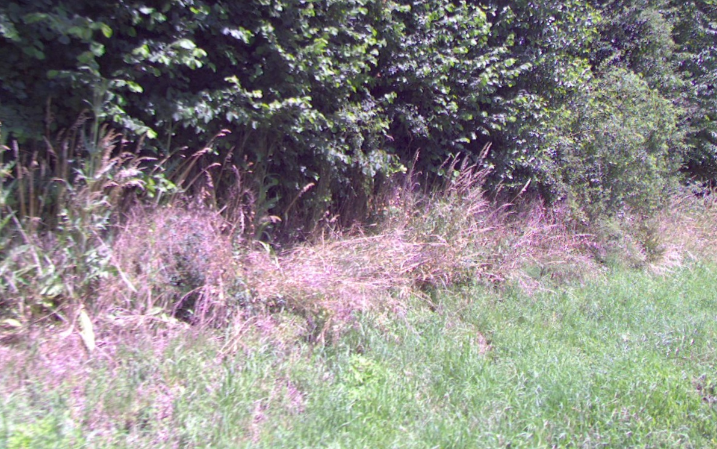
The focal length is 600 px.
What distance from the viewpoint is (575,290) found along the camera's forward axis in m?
7.90

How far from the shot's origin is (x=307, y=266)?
19.3 ft

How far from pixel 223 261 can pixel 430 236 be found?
7.78 feet

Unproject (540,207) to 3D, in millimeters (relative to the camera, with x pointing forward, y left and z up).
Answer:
(9487, -2804, 259)

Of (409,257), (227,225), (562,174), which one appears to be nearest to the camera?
(227,225)

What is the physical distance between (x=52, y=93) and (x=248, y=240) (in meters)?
2.28

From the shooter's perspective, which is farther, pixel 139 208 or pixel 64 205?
pixel 139 208

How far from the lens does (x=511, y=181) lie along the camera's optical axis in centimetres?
945

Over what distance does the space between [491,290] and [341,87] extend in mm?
2900

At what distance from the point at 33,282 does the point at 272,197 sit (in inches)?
126

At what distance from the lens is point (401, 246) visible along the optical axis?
19.0 ft

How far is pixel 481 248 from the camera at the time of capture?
682 centimetres

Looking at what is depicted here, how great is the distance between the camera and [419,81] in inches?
290

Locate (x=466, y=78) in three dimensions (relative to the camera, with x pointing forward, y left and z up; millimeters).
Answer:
(7825, -1387, 1824)

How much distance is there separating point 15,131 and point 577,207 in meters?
7.46

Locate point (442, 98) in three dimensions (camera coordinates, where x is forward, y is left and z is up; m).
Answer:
(7.03, -0.97, 1.42)

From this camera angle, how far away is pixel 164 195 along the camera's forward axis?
196 inches

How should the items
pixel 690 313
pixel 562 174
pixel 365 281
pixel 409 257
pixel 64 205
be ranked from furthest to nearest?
pixel 562 174 > pixel 690 313 > pixel 409 257 > pixel 365 281 > pixel 64 205

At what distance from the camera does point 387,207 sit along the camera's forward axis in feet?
23.3

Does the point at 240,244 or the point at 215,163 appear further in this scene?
the point at 215,163

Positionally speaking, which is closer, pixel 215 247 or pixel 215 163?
pixel 215 247

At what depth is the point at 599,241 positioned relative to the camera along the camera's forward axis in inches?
366

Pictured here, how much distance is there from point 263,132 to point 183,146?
79 centimetres
